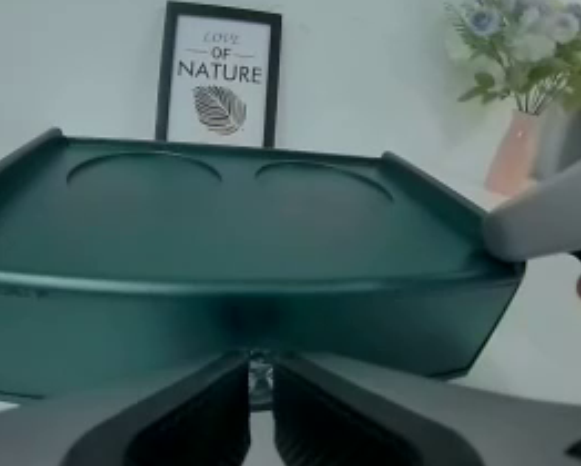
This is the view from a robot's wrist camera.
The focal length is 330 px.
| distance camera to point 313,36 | 16 inches |
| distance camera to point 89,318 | 4 inches |
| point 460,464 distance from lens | 2 inches |
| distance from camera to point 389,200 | 7 inches |
